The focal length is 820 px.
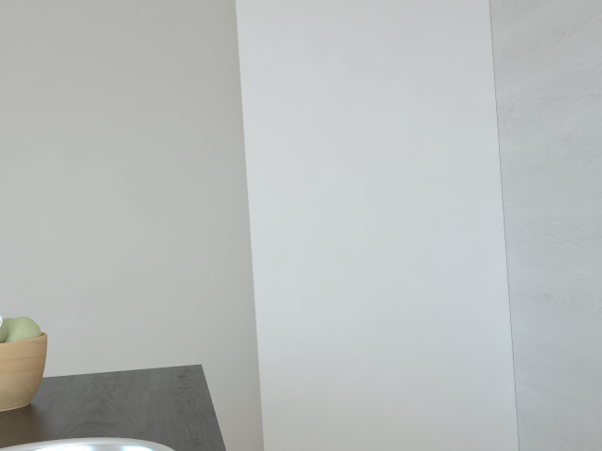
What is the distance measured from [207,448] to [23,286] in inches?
124

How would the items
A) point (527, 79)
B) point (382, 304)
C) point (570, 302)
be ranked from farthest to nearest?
point (382, 304)
point (527, 79)
point (570, 302)

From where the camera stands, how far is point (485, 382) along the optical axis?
3.12m

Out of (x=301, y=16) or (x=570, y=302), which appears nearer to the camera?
(x=570, y=302)

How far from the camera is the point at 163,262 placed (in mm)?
4264

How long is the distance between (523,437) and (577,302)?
718mm

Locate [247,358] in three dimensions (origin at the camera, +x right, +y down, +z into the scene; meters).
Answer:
(-0.28, 0.70, 4.33)

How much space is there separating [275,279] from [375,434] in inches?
26.9

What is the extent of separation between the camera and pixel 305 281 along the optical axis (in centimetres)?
301

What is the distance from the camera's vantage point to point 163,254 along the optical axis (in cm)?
426

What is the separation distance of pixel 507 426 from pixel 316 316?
84 cm

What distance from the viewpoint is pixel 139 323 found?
424 centimetres

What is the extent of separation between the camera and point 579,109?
8.33 feet

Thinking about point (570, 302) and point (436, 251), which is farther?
point (436, 251)

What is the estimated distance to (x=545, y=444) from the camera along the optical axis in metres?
2.92

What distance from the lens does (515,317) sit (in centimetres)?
310

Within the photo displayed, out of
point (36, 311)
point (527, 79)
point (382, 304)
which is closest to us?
point (527, 79)

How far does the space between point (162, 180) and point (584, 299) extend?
7.78 ft

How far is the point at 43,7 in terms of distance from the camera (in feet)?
13.7

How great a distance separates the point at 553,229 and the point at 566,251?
0.11m

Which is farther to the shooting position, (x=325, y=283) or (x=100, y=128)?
(x=100, y=128)

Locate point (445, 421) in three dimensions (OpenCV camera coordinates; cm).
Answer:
(54, 73, 309)

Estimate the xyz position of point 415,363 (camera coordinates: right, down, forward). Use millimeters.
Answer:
(424, 512, 3077)
